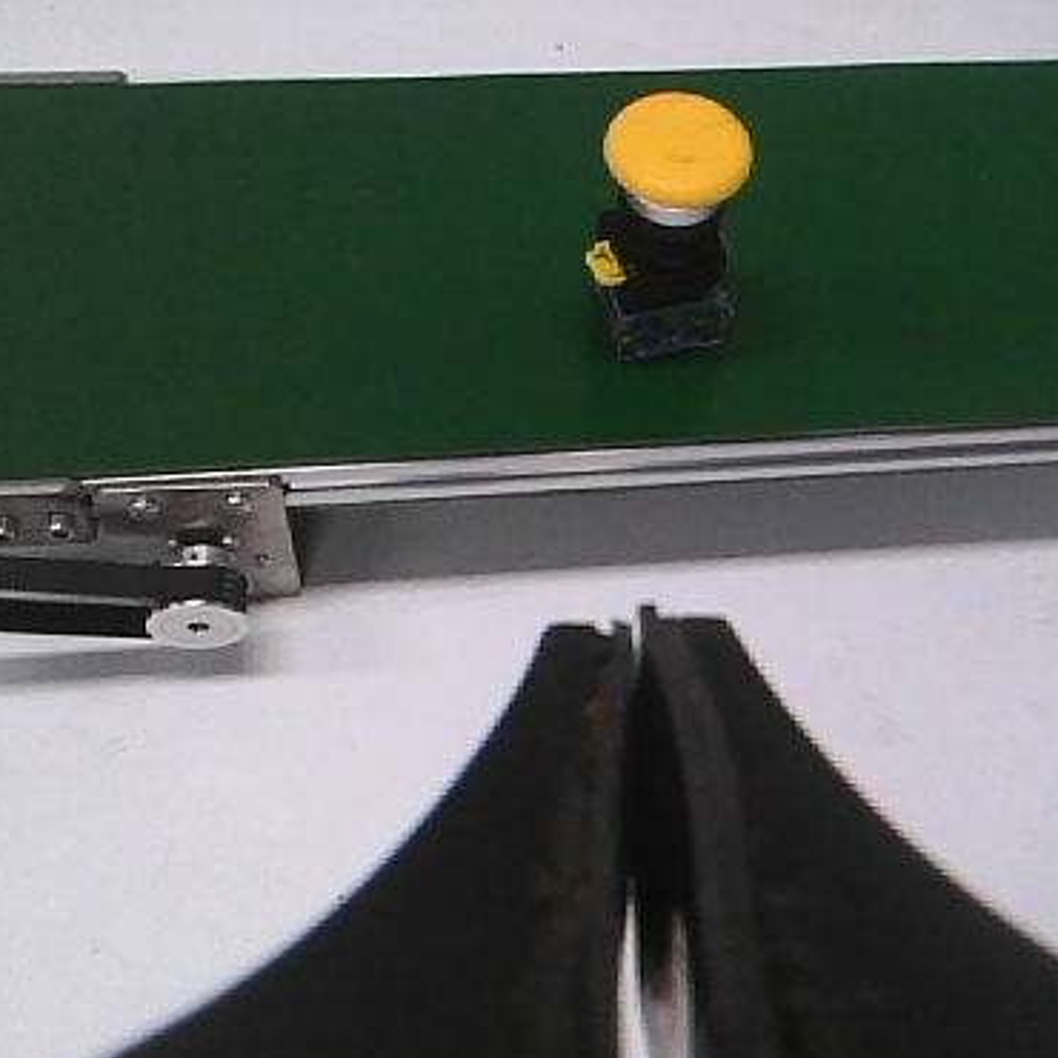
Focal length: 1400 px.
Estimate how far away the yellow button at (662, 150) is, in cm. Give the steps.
Physical span: about 3.8 cm
Edge pixels: (604, 150), (750, 150)
Span in the image = 750 - 604 = 146 px
Distance = focal length * physical span / span in the image = 1400 * 3.8 / 146 = 36.4 cm
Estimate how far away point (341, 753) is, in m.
0.406
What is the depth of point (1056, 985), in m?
0.067
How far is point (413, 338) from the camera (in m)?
0.406
